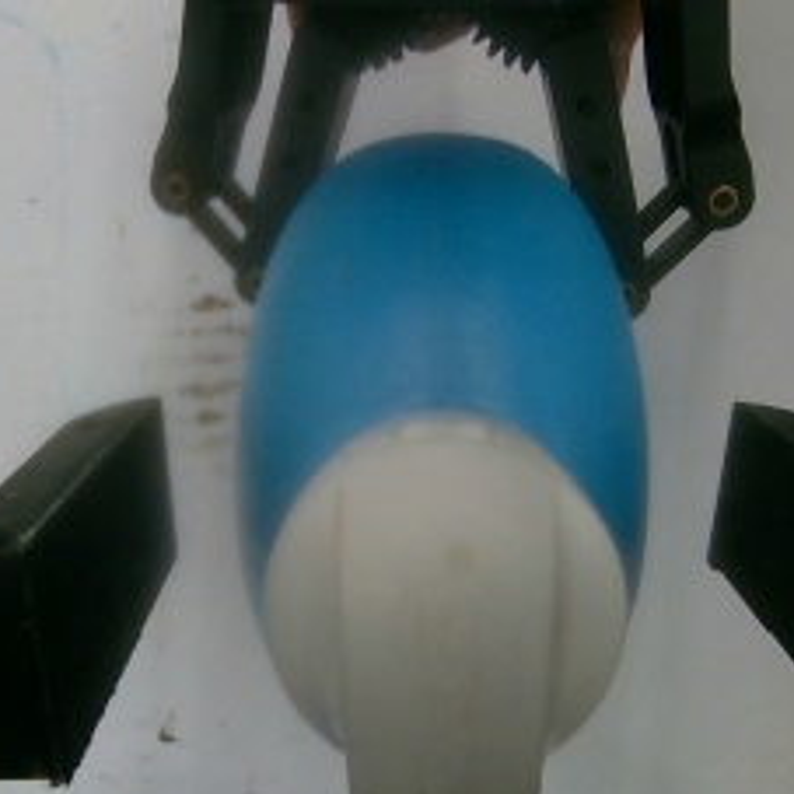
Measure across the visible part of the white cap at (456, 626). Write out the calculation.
True size: about 2.9 cm
Edges: (351, 444), (542, 774)
Apparent size = sqrt((542 - 351)^2 + (774 - 444)^2) = 381 px
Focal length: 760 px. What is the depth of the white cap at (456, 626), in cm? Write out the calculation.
Distance from the camera = focal length * true size / apparent size = 760 * 2.9 / 381 = 5.8 cm
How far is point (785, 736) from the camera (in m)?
0.296
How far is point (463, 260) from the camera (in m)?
0.072
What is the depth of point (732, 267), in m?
0.286
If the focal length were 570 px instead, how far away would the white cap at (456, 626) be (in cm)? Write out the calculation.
Distance from the camera = focal length * true size / apparent size = 570 * 2.9 / 381 = 4.3 cm
